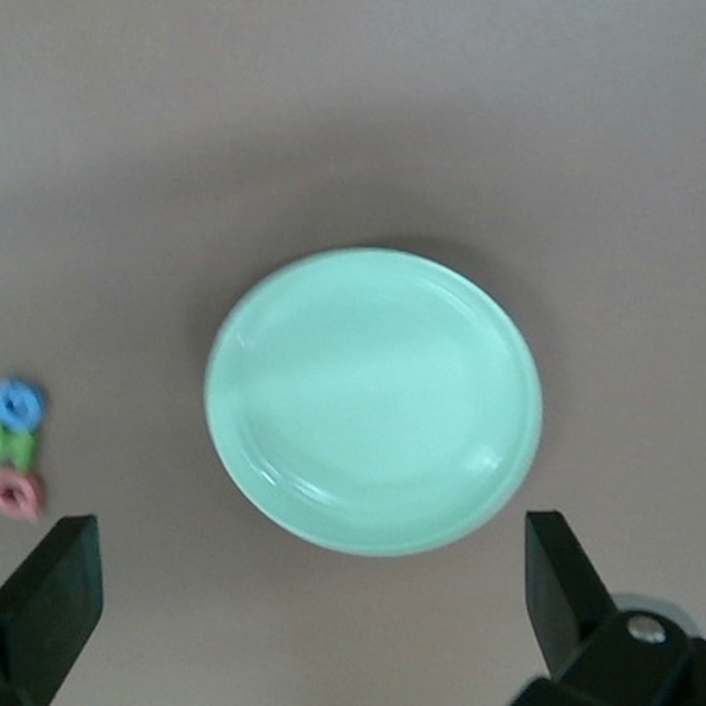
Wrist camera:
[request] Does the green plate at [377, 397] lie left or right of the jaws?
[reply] right
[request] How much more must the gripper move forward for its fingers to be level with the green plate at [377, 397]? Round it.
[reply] about 28 centimetres
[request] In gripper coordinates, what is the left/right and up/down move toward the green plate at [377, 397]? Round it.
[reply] right: 2 centimetres / down: 6 centimetres
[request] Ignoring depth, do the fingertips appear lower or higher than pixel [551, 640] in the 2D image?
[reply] higher
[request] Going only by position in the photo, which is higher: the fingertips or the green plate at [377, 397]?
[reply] the green plate at [377, 397]
